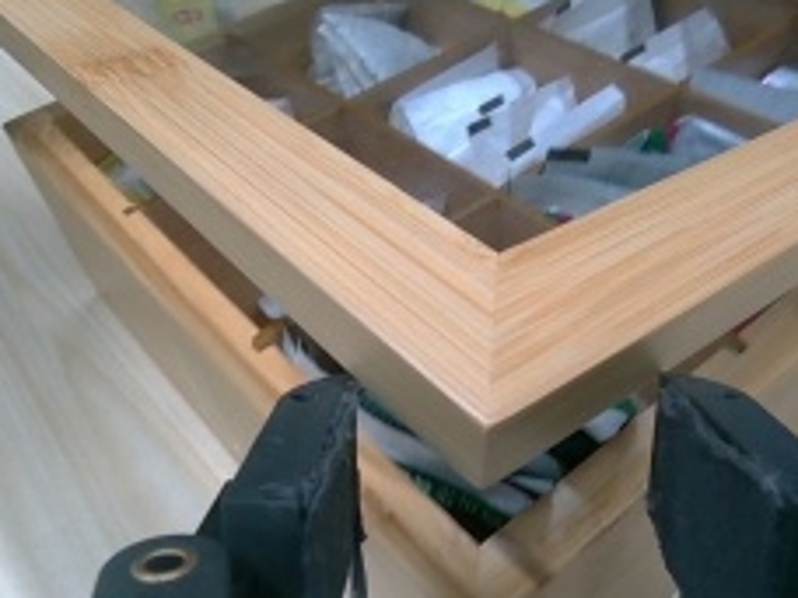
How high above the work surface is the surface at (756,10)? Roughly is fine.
7 centimeters
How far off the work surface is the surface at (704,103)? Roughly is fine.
8 centimeters
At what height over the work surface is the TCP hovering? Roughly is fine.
10 centimeters
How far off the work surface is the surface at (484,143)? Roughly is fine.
7 centimeters
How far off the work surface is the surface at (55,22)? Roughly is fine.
12 centimeters
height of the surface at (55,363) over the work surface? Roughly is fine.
0 centimeters
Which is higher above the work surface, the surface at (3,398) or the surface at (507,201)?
the surface at (507,201)
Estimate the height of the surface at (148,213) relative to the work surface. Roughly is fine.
7 centimeters
